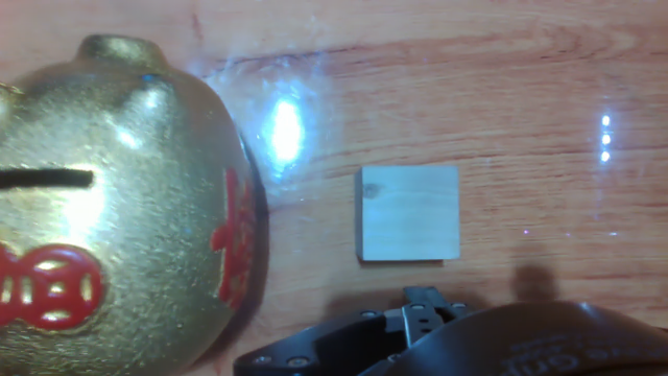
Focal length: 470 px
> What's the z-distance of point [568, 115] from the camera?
11.8 inches
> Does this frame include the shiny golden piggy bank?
Yep
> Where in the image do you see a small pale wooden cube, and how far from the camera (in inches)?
[410, 212], 9.5 inches
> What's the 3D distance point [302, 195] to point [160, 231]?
4.8 inches
